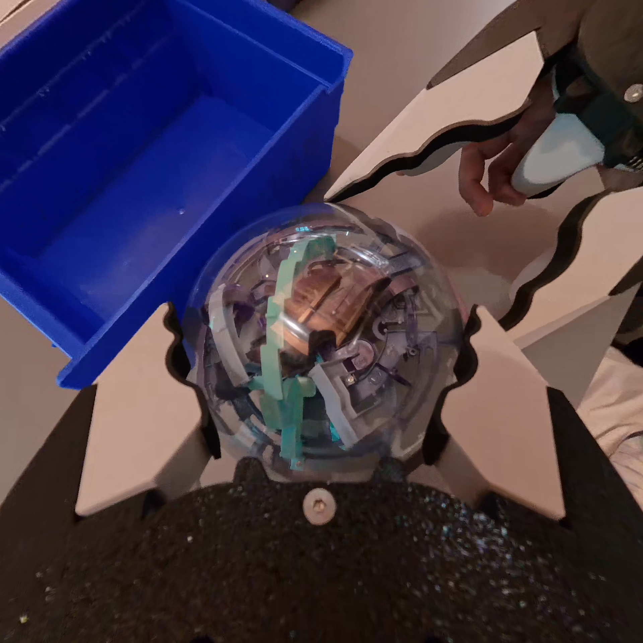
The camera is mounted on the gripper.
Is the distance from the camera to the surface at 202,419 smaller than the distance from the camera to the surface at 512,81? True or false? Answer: true
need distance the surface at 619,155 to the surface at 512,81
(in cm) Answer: 5.1
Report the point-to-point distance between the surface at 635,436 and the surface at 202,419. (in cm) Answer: 38.0
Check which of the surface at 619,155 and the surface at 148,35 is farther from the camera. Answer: surface at 148,35
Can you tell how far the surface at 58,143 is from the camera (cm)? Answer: 24.3
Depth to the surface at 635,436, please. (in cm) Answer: 25.1
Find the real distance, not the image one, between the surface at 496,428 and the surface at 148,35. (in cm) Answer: 40.2
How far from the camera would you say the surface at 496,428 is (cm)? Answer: 6.8
